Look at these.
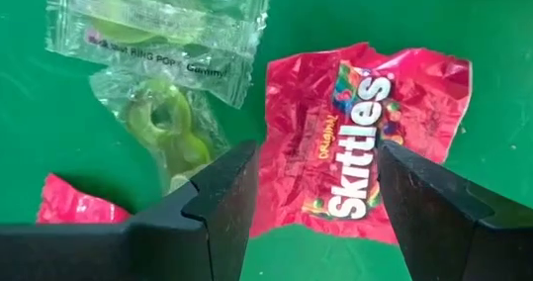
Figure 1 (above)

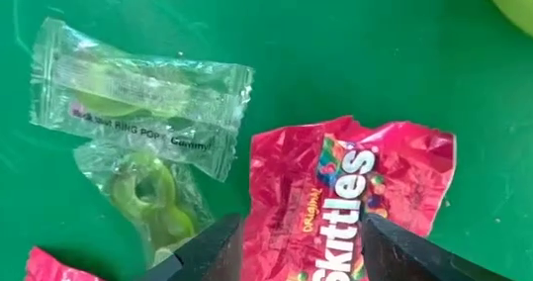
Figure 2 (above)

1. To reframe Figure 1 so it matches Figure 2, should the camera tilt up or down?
Up.
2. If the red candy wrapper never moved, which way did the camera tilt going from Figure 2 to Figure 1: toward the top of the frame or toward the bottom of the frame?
Toward the bottom of the frame.
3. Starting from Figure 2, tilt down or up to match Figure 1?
Down.
